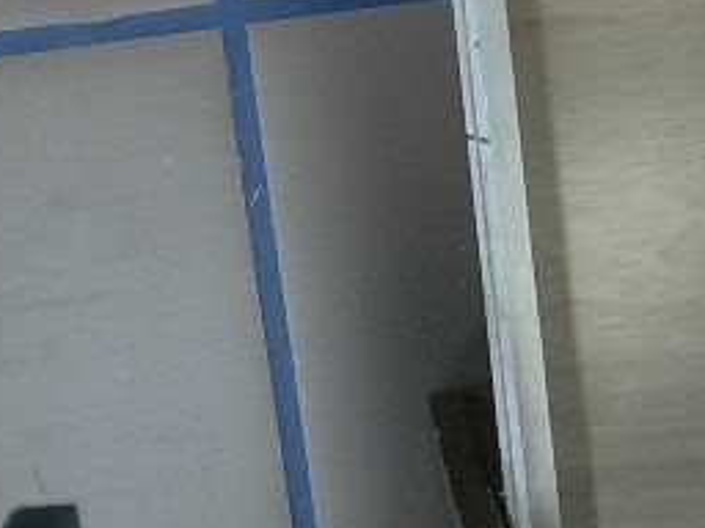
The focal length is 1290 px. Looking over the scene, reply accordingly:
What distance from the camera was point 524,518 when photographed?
0.369 metres

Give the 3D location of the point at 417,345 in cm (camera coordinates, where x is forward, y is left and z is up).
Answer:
(52.9, -2.7, -3.3)

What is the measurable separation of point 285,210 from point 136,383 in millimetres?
94

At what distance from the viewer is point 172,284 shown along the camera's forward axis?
52.2 cm

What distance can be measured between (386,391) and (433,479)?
43mm

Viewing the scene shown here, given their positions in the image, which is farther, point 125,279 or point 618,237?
point 125,279

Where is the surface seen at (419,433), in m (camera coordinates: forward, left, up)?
(0.536, -0.028, -0.070)

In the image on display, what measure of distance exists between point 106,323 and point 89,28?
11.8 centimetres

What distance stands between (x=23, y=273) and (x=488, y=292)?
0.711 ft

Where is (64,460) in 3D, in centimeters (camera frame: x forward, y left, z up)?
(53.6, 11.8, -8.1)

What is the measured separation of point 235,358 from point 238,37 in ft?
0.428

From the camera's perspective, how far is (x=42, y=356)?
0.527 meters

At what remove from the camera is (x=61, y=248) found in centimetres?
51.9

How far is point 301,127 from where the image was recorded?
51.1 centimetres

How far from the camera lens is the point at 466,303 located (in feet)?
1.724

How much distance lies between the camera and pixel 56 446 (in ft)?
1.754

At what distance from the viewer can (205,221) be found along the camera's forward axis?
0.517 meters

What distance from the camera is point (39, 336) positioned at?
526 millimetres

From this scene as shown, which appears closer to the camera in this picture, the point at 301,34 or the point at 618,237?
the point at 618,237

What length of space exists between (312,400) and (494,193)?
19.4 centimetres
